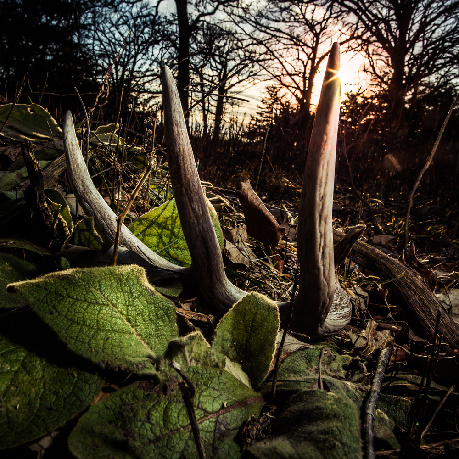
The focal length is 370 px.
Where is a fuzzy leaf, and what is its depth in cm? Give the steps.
Location: (104, 314)
Edges: (10, 284), (171, 338)
Size in pixels = √((171 - 10)² + (338 - 284)²) = 170 px
True size ≈ 10.3 cm
Depth = focal length · true size / size in pixels = 370 · 10.3 / 170 = 22.4 cm
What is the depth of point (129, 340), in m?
0.223
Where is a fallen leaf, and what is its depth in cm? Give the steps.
Location: (259, 218)
Edges: (240, 183), (274, 249)
Size in pixels = √((274 - 240)² + (249 - 183)²) = 74 px
True size ≈ 8.3 cm
Depth = focal length · true size / size in pixels = 370 · 8.3 / 74 = 41.5 cm
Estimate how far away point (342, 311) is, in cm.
31.4
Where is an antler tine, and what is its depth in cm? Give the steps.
Location: (321, 217)
Edges: (316, 334), (334, 43)
Size in pixels = √((334 - 316)² + (334 - 43)²) = 292 px
True size ≈ 19.0 cm
Depth = focal length · true size / size in pixels = 370 · 19.0 / 292 = 24.1 cm
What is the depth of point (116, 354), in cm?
21.2
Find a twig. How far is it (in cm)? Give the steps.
Location: (283, 337)
Edges: (271, 400), (298, 267)
Size in pixels = √((298 - 271)² + (400 - 267)²) = 136 px
True size ≈ 8.4 cm
Depth = focal length · true size / size in pixels = 370 · 8.4 / 136 = 22.9 cm
